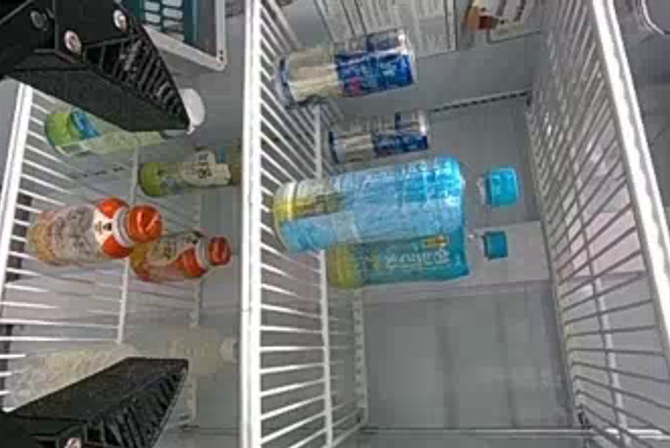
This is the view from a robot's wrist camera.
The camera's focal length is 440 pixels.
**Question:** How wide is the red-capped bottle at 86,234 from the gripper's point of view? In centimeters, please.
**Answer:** 5.6 cm

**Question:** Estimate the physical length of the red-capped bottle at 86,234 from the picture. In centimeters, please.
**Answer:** 14.4 cm

